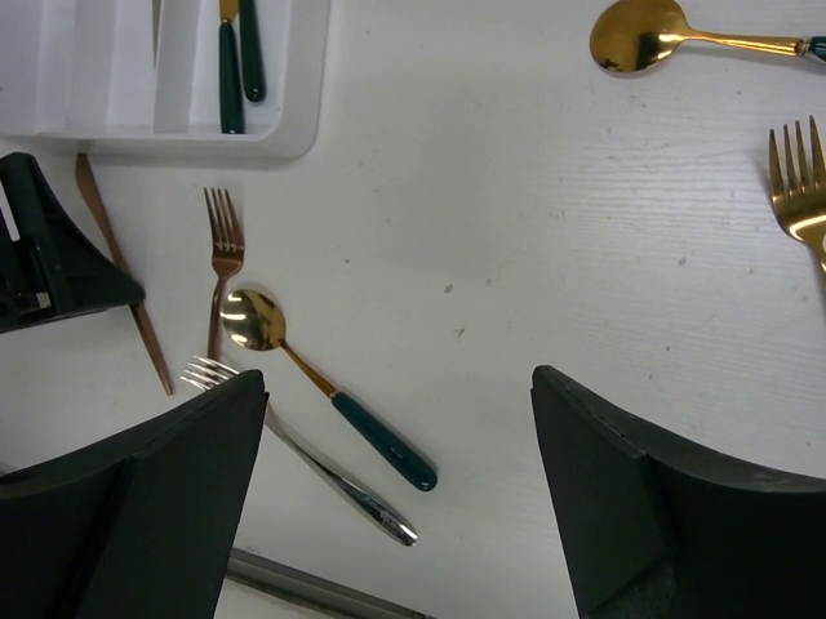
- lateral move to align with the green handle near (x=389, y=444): 11 millimeters left
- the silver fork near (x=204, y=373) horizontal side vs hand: left
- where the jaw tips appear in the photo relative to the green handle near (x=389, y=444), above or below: above
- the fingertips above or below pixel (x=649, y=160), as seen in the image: below
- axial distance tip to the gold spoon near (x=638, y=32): 208 millimeters
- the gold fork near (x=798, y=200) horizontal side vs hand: right
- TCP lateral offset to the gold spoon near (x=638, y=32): 126 millimeters right
